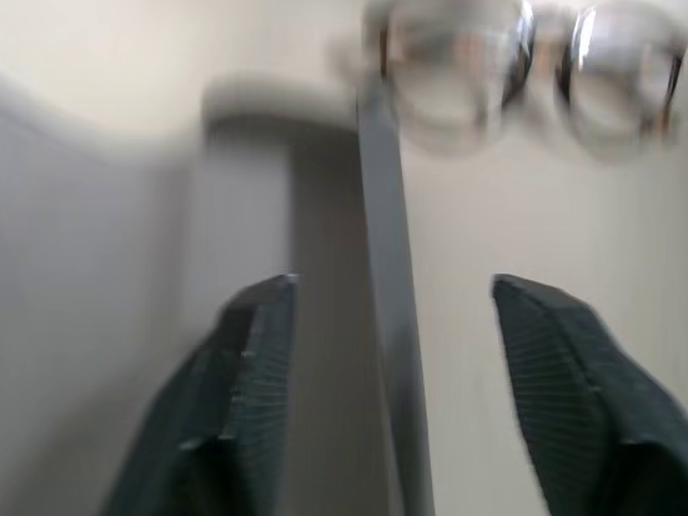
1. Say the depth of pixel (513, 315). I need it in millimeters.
around 93 mm
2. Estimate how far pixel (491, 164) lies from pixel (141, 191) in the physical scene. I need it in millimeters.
around 120 mm
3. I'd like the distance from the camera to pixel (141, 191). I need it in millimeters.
around 151 mm
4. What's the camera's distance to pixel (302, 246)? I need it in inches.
around 5.9 in
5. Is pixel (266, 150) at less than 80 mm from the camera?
no
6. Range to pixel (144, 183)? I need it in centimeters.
around 15.2 cm
